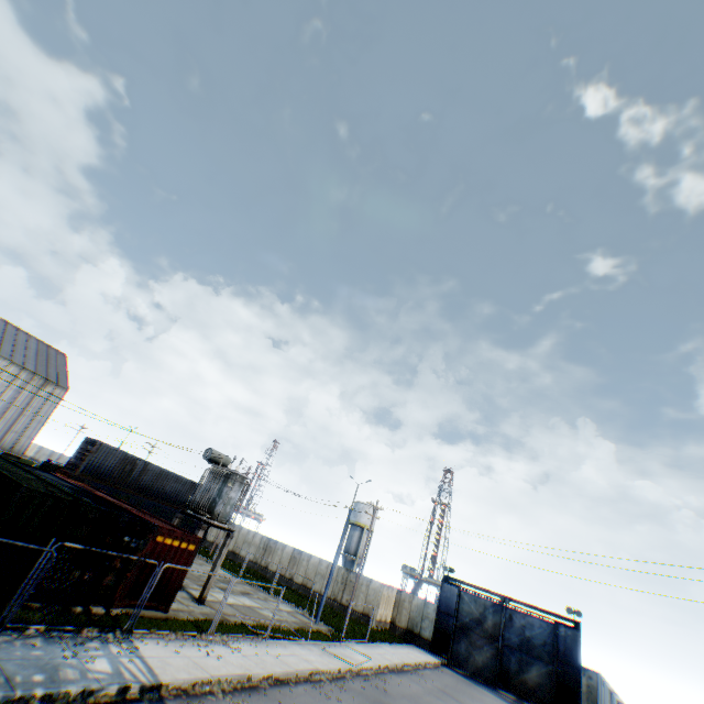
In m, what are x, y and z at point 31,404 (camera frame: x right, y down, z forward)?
(-40.91, 6.67, 44.91)

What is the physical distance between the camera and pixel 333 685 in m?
14.9

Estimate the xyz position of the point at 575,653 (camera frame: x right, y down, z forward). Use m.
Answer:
(17.14, 23.12, 26.95)

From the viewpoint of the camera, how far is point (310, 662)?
15.9 m

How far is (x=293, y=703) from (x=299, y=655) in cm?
509

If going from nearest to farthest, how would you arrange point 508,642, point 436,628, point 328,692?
point 328,692
point 508,642
point 436,628

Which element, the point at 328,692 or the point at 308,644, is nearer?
the point at 328,692

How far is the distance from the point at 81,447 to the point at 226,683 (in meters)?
27.6

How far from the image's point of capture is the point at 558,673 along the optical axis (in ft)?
87.8

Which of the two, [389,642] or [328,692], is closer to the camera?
[328,692]

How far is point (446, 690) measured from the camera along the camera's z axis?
21031 mm

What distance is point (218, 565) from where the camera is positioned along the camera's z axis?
1939cm

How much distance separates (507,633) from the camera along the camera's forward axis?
29469 mm

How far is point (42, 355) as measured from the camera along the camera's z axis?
51.2 meters

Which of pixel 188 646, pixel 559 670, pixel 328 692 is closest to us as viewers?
pixel 188 646

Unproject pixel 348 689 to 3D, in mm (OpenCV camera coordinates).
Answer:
(-165, 14479, 15117)

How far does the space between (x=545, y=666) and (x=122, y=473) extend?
38248mm

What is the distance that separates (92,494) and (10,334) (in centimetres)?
4725

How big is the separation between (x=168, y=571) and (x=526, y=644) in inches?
1156

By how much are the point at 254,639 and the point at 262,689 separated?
4.27 metres

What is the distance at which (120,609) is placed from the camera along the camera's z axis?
1358 cm

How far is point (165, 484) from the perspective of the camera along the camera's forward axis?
1367 inches
